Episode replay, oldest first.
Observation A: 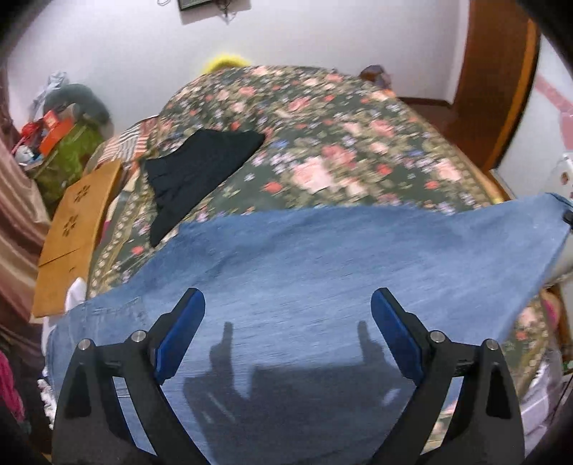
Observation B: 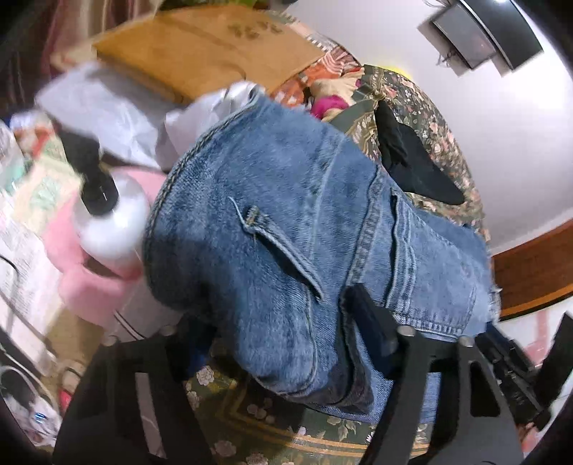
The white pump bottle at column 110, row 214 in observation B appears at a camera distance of 0.115 meters.
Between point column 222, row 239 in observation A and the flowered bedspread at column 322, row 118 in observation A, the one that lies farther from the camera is the flowered bedspread at column 322, row 118 in observation A.
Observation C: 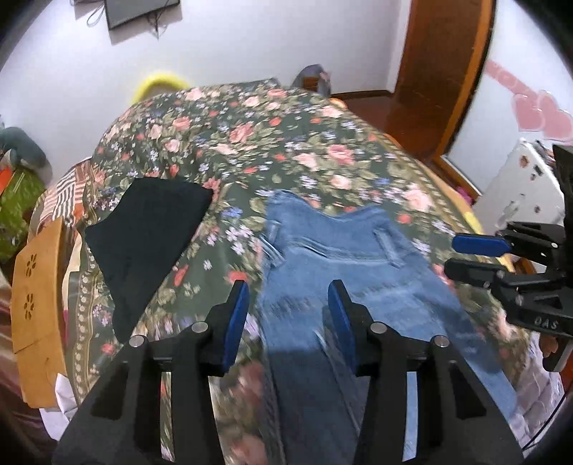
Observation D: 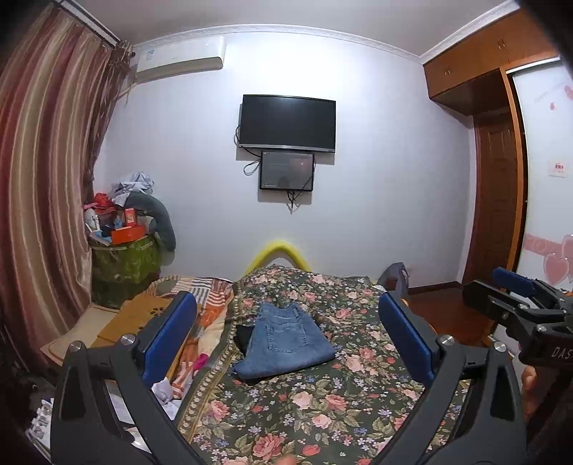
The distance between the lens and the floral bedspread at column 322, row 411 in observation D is 0.307 meters.
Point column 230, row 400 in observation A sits 0.117 meters from the camera.
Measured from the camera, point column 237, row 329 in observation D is 0.658 meters away.
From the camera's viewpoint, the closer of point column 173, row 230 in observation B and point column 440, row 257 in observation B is point column 173, row 230 in observation B.
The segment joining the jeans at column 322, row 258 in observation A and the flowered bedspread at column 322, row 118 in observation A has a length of 0.340 meters.
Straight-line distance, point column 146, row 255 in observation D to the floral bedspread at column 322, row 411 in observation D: 1.572 meters.
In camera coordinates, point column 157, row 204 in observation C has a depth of 0.345 meters.
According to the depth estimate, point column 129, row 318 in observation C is 0.230 meters from the camera.
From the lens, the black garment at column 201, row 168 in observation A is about 0.392 meters away.
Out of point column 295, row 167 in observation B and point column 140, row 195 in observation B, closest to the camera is point column 295, row 167 in observation B.
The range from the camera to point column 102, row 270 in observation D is 1.180 meters.
